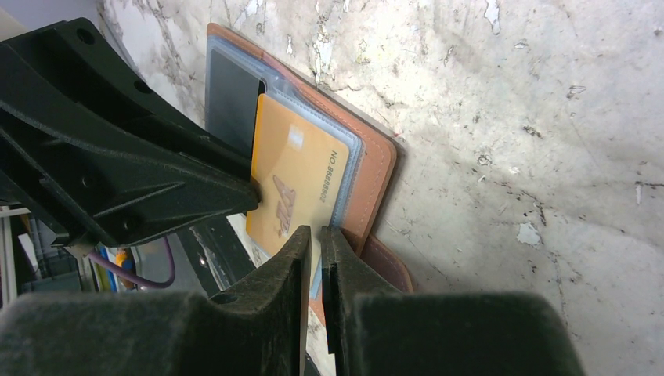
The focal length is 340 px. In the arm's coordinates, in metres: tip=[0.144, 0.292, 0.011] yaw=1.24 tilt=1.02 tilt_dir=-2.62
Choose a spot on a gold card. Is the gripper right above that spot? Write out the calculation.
Gold card: at (301, 156)
Spot straight below the gripper: (335, 226)
Error right in the picture ≈ -0.013 m
Error up in the picture ≈ 0.032 m
Picture right, in the arm's axes = (cos(yaw), sin(yaw)) = (cos(1.24), sin(1.24)) = (0.325, 0.946)
Picture up, in the arm's axes = (-sin(yaw), cos(yaw)) = (-0.946, 0.325)
Move = error right × picture right + error up × picture up = -0.013 × (0.325, 0.946) + 0.032 × (-0.946, 0.325) = (-0.034, -0.002) m
New position = tip + move = (0.144, 0.292) + (-0.034, -0.002) = (0.110, 0.290) m
Distance to move = √((-0.034)² + (-0.002)²) = 0.034 m
Lined up (within 0.02 m)? 0.034 ≥ 0.02, so no
